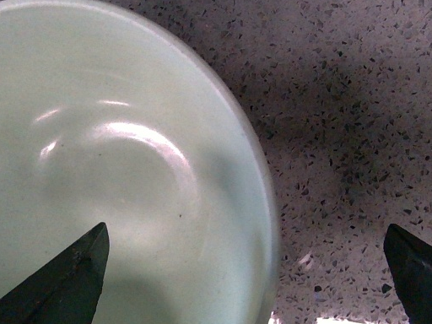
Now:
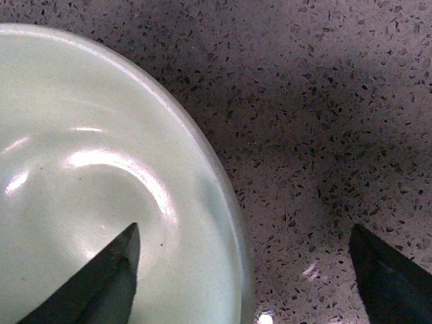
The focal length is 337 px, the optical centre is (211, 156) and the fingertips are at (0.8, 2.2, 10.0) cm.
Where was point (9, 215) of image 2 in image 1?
[32, 191]
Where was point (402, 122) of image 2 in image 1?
[409, 92]
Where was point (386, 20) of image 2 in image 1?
out of view
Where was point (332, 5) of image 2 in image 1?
out of view
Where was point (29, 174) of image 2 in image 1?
[51, 151]
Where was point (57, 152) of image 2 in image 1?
[78, 128]
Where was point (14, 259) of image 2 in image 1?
[38, 233]
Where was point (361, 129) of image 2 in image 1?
[370, 100]
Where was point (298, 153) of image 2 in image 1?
[310, 125]
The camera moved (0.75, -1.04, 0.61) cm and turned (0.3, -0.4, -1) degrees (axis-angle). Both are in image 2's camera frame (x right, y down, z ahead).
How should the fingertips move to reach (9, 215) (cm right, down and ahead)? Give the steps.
Same point in image 1: (32, 191)
Lens distortion: small
Corrected for the turn = (32, 191) rotated by (-0.3, 0.4, 1) degrees = (34, 190)
Disparity in x = 34 - 9 = 25 px
Pixels from centre = 34 - 211 = -177 px
Depth = (focal length * move right - pixels from centre * move ahead) / disparity = (337 * 0.75 - (-177) * 0.61) / 25 = (252.75 - (-107.97)) / 25 = 360.72 / 25 = 14.4 cm
Right of the camera = (x - centre x) * depth / focal length = (9 - 211) * 14.4 / 337 = -8.6 cm
Down from the camera = (y - centre y) * depth / focal length = (215 - 156) * 14.4 / 337 = 2.5 cm
From the fingertips = (right, down, depth) - fingertips = (-8.6, 2.5, 14.4) - (0.8, 2.2, 10.0) = (-9.4, 0.3, 4.4) cm
Would the fingertips close on that exact spot? no
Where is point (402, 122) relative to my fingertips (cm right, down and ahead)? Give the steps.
Same point in image 1: (409, 92)
Lens distortion: small
Corrected for the turn = (409, 92) rotated by (-0.3, 0.4, 1) degrees = (413, 97)
Disparity in y = 97 - 122 = -25 px
Pixels from centre = 97 - 156 = -59 px
Depth = (focal length * move down - pixels from centre * move ahead) / disparity = (337 * (-1.04) - (-59) * 0.61) / (-25) = (-350.48 - (-35.99)) / (-25) = -314.49 / (-25) = 12.6 cm
Right of the camera = (x - centre x) * depth / focal length = (402 - 211) * 12.6 / 337 = 7.1 cm
Down from the camera = (y - centre y) * depth / focal length = (122 - 156) * 12.6 / 337 = -1.3 cm
From the fingertips = (right, down, depth) - fingertips = (7.1, -1.3, 12.6) - (0.8, 2.2, 10.0) = (6.3, -3.5, 2.6) cm
Would the fingertips close on that exact spot? no
